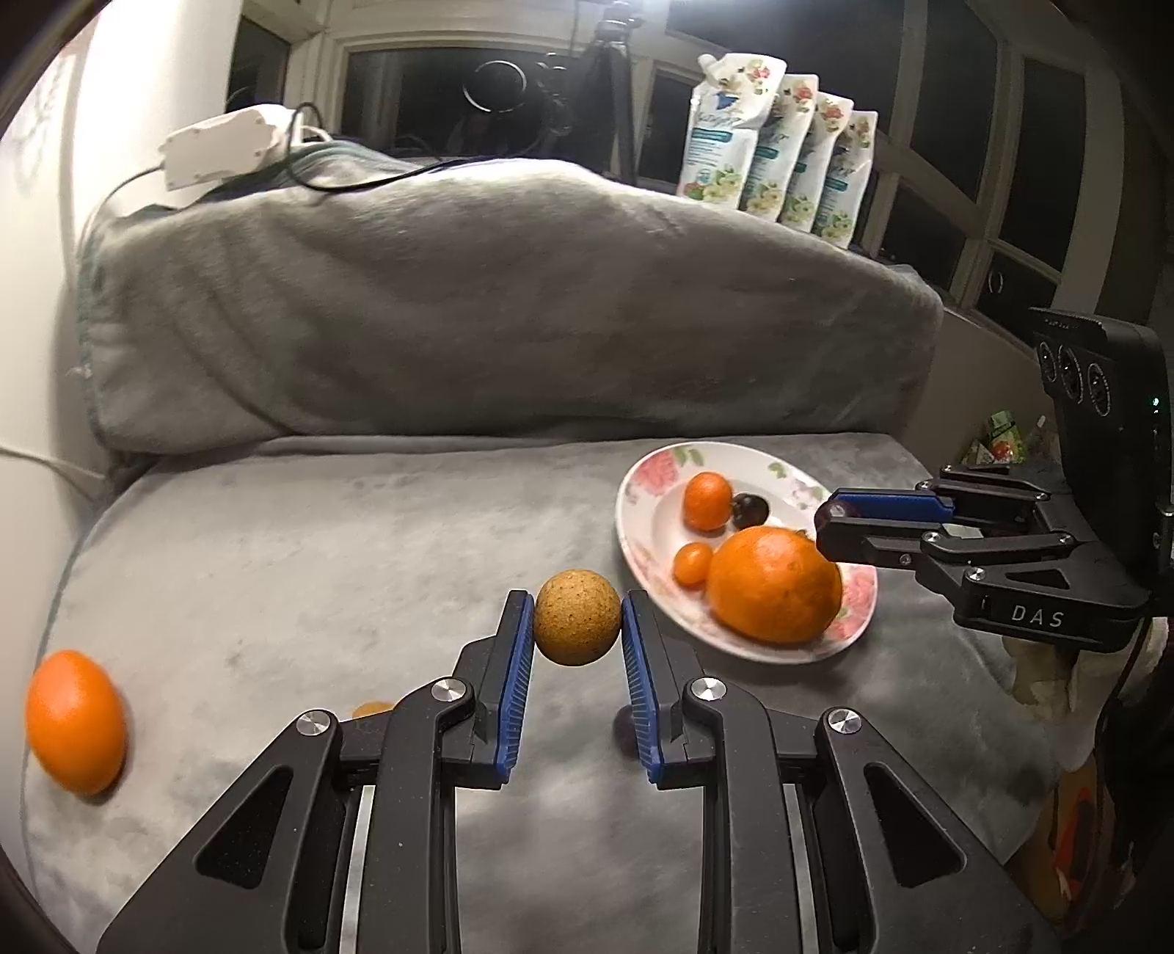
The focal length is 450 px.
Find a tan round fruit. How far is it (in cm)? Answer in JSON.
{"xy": [577, 610], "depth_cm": 11.2}
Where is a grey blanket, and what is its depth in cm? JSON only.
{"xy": [519, 296], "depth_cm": 26.6}
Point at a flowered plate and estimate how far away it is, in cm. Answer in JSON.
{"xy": [650, 525], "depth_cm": 27.1}
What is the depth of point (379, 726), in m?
0.072
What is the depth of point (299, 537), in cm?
24.0
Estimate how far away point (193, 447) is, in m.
0.249
